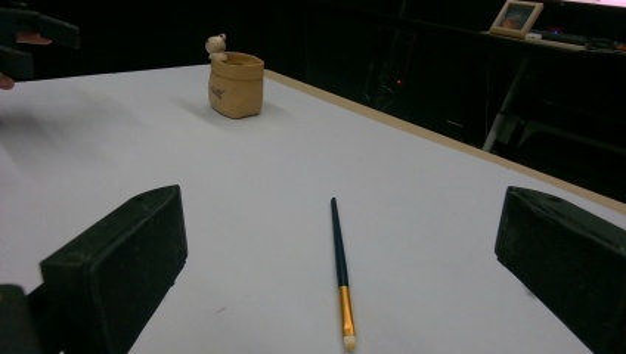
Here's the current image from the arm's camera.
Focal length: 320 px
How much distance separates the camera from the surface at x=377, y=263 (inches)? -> Roughly 9.8 inches from the viewpoint.
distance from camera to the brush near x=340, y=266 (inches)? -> The depth is 9.2 inches.
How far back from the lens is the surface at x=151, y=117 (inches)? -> The camera is 17.0 inches from the surface at x=151, y=117.
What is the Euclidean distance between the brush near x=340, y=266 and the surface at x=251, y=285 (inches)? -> That's roughly 2.5 inches.
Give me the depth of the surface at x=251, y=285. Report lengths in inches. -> It's 8.6 inches away.
